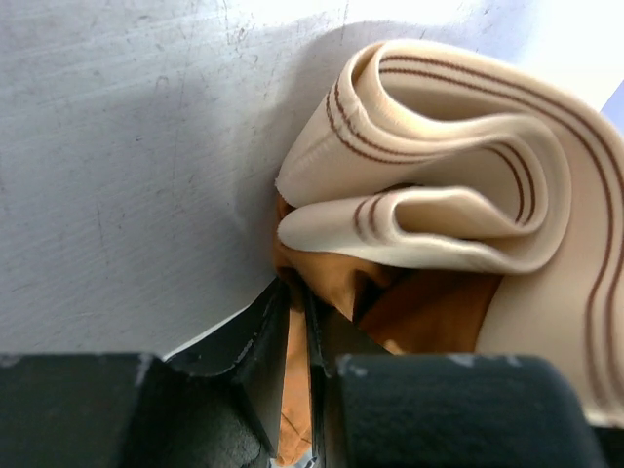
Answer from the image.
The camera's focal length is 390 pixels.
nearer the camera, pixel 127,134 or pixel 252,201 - pixel 127,134
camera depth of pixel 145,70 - 6.4 cm
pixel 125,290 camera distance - 9.4 cm
